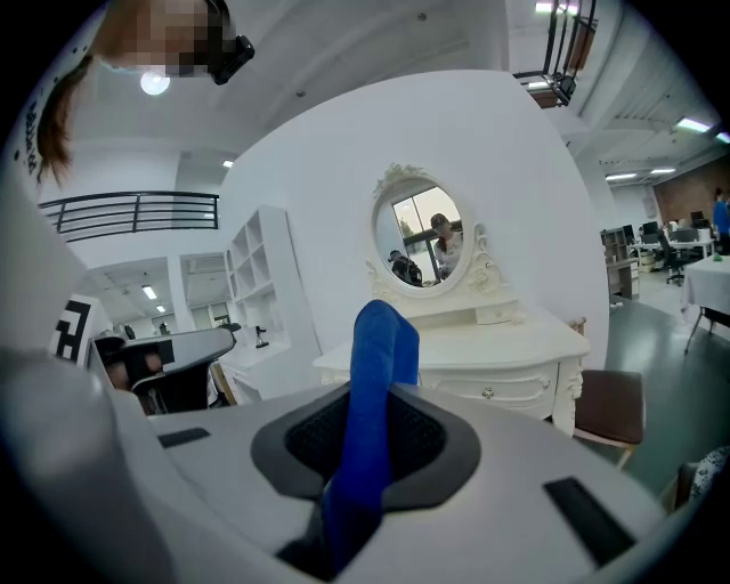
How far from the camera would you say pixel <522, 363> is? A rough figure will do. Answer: about 322 mm
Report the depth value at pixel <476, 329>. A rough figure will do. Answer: about 611 mm
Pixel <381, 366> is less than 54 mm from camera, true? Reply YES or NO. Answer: NO
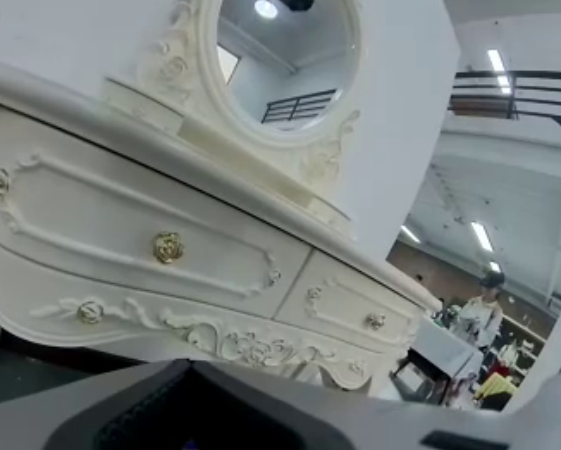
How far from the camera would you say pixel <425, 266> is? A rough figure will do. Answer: about 6194 mm
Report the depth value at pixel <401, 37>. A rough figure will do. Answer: about 930 mm
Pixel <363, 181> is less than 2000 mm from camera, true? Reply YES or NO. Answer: YES
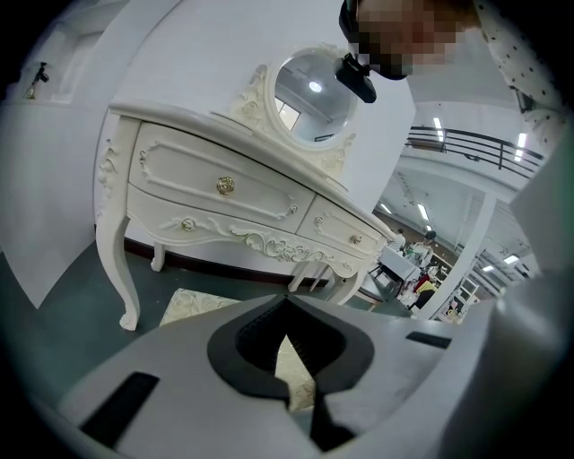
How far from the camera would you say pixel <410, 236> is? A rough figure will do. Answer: about 4409 mm
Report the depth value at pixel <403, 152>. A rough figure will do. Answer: about 2426 mm
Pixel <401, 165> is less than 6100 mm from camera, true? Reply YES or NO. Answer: YES
